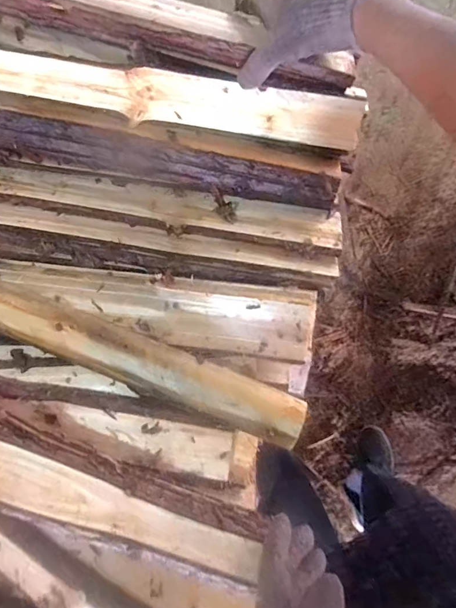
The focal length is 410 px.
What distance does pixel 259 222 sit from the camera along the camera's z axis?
51.4 cm

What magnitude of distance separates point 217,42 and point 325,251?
267mm

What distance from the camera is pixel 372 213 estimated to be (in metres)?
1.402

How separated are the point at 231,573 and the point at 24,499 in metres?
0.213

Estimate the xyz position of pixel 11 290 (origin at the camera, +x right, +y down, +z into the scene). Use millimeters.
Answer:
(-259, -17, 474)

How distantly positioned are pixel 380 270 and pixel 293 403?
102.2 centimetres

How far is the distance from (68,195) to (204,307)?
219 millimetres

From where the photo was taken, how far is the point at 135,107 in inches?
18.46

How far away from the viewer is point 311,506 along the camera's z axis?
42.35 inches

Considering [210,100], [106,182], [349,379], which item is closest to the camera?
[210,100]

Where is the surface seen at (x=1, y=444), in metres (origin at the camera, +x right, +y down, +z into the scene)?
(-0.227, 0.139, 0.407)

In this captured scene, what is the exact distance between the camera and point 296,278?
0.508m

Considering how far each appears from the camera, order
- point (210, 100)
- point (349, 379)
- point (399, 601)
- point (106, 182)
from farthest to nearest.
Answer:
point (349, 379) > point (399, 601) > point (106, 182) > point (210, 100)

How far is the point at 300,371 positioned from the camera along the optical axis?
0.609 m

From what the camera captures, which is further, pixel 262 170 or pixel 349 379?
pixel 349 379

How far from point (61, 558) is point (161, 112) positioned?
50.1 cm

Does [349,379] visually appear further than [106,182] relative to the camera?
Yes

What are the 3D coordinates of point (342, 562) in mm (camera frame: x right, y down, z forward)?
(175, 398, 700)

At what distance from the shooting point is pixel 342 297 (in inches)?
53.98

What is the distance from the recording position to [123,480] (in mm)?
429

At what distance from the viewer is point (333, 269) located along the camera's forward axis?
20.25 inches

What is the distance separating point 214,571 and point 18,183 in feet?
1.586

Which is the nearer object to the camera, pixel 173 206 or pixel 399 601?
pixel 173 206
